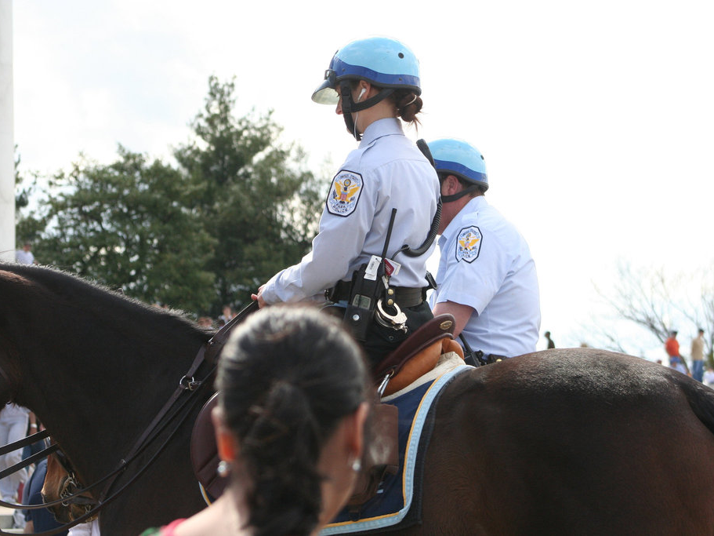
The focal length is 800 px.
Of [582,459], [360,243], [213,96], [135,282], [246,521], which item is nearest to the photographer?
[246,521]

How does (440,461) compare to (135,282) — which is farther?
(135,282)

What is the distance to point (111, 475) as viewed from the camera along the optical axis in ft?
11.7

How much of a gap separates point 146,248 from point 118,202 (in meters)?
3.13

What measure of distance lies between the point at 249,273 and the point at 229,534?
47409mm

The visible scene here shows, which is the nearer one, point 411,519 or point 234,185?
point 411,519

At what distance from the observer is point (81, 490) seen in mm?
3645

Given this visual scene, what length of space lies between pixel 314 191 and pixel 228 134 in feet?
24.0

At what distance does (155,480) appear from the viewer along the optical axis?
11.4 ft

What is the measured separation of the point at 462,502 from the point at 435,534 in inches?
6.0

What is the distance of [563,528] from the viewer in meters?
2.87

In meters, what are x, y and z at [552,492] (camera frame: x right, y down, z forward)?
(0.71, 0.81, 2.89)

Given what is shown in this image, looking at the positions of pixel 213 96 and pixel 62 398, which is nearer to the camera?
pixel 62 398

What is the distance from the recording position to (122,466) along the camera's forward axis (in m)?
3.55

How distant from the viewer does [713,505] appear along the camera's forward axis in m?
2.88

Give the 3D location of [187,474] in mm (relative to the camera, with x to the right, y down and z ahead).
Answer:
(-722, 880, 3438)

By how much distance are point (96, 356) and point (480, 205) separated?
8.62ft

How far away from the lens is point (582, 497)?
2.86m

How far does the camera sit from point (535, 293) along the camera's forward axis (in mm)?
4865

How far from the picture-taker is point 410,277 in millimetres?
3604

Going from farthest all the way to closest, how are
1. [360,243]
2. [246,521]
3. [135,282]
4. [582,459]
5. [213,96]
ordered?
[213,96] → [135,282] → [360,243] → [582,459] → [246,521]

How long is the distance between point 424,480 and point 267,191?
154ft

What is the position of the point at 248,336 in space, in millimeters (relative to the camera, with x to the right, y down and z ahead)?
(-186, 117, 1386)
